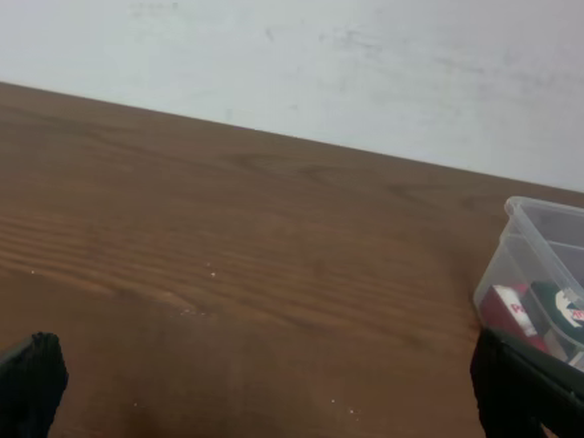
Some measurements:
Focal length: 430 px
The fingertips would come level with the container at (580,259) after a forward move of 23.4 cm.
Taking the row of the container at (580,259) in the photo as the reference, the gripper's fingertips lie below it.
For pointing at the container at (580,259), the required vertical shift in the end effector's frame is down.
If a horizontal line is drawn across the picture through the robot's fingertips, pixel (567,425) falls below it.
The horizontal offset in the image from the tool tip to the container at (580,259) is 27.5 cm right.
